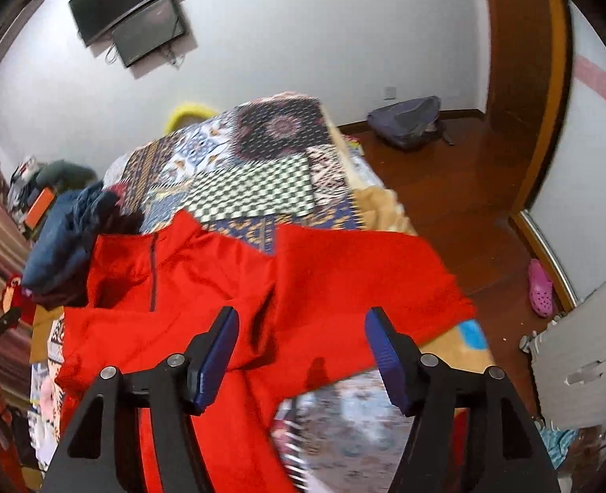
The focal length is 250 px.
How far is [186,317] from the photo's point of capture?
0.315 metres

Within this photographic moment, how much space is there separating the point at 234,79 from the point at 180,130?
0.692 metres

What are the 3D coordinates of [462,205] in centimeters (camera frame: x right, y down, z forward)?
(79.1, -20.6, 102.0)

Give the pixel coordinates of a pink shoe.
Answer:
[541,288]

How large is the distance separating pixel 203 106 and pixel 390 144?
3.800ft

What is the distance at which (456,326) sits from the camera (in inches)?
8.51

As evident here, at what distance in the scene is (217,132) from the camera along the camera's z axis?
0.606 m

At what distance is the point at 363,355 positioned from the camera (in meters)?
0.187

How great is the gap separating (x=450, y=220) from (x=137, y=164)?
1.279 meters

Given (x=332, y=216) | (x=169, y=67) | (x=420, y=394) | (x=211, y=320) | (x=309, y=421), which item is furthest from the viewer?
(x=169, y=67)

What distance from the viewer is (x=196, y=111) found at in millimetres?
1196

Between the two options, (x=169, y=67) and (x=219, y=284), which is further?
(x=169, y=67)

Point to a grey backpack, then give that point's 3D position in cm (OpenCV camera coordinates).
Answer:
[407,121], at (58.6, -70.3, 115.6)

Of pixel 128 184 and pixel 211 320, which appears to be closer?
pixel 211 320

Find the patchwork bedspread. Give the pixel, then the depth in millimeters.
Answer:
(252,183), 498 millimeters

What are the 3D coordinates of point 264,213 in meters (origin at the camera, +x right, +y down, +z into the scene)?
(-0.069, -0.059, 0.429)

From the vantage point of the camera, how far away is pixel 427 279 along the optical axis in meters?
0.264

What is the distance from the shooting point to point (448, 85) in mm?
1248

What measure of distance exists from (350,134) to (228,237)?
138.3cm

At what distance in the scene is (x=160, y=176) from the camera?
0.567 meters
